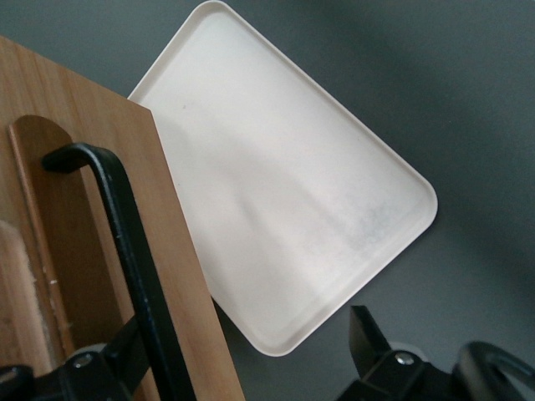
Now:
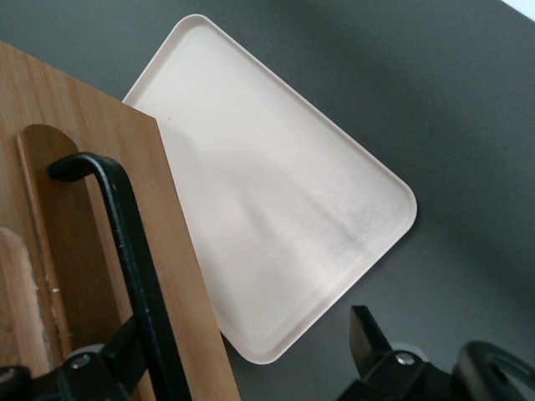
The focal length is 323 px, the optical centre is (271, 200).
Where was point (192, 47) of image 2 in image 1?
[209, 33]
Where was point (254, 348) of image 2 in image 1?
[266, 339]
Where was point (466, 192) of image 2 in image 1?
[486, 190]
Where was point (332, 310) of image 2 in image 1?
[347, 304]
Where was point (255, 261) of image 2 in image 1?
[270, 254]
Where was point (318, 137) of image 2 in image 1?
[338, 131]
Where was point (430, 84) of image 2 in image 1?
[455, 81]
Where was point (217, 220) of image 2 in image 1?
[232, 211]
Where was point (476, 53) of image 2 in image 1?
[504, 51]
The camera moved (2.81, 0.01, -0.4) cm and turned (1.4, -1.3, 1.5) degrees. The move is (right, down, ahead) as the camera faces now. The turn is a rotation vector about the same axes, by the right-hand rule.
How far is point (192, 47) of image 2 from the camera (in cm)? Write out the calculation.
In image 1: (209, 33)
Lens distortion: small
With the camera's turn undone = (209, 33) rotated by (-1.4, 1.3, -1.5) degrees = (213, 45)
Parallax in x = 213 − 192 = 21 px
Pixels from centre = 213 − 271 = -58 px
Depth = (focal length × move right − pixels from centre × move ahead) ÷ parallax = (323 × 2.81 − (-58) × (-0.4)) ÷ 21 = (907.63 − 23.2) ÷ 21 = 884.43 ÷ 21 = 42.1 cm
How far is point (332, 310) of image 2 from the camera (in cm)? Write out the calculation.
In image 1: (347, 304)
Lens distortion: small
With the camera's turn undone = (347, 304) rotated by (-1.4, 1.3, -1.5) degrees = (358, 311)
Parallax in x = 358 − 332 = 26 px
Pixels from centre = 358 − 271 = 87 px
Depth = (focal length × move right − pixels from centre × move ahead) ÷ parallax = (323 × 2.81 − 87 × (-0.4)) ÷ 26 = (907.63 − (-34.8)) ÷ 26 = 942.43 ÷ 26 = 36.2 cm
